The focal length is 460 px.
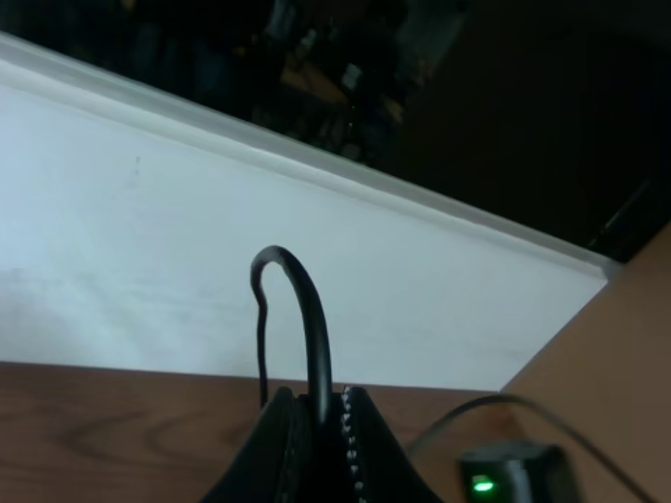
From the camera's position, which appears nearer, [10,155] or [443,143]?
[10,155]

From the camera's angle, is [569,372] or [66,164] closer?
[66,164]

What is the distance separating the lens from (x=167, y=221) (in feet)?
1.628

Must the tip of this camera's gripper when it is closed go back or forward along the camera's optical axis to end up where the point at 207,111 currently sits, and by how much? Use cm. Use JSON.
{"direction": "forward", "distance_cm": 38.3}

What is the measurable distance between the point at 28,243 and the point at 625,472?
1.005m

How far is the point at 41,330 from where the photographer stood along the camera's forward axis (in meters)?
0.532

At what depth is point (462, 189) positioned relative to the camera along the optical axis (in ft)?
2.779

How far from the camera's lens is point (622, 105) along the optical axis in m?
0.838

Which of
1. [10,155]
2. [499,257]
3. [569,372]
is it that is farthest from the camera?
[569,372]

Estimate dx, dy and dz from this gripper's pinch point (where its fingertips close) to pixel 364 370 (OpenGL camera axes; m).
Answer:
(0.055, -0.183, -0.731)

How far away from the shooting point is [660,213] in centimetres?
89.2

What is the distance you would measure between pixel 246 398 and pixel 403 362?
1.013 feet

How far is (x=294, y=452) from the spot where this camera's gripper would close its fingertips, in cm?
2.6

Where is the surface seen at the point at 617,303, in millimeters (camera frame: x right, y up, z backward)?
(548, -102, -894)

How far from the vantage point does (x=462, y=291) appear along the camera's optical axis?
0.769 m

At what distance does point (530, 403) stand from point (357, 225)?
67.5cm

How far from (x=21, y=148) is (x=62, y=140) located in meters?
0.035

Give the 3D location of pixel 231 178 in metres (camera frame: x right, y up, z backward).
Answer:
(-0.113, 0.079, -0.489)

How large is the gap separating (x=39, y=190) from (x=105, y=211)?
2.43 inches

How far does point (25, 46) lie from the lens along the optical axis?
0.378 meters

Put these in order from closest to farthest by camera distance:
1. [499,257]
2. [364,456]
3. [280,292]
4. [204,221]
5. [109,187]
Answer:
[364,456] → [109,187] → [204,221] → [280,292] → [499,257]

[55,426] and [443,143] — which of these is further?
[443,143]

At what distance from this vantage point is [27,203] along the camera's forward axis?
1.415 feet

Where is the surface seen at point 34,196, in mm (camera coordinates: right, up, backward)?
(-293, 54, -430)

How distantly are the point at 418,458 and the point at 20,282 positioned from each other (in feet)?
2.140

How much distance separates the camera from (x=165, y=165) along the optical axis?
1.491 feet

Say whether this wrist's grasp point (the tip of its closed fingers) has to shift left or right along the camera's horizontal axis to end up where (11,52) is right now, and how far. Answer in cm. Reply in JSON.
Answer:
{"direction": "left", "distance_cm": 26.4}
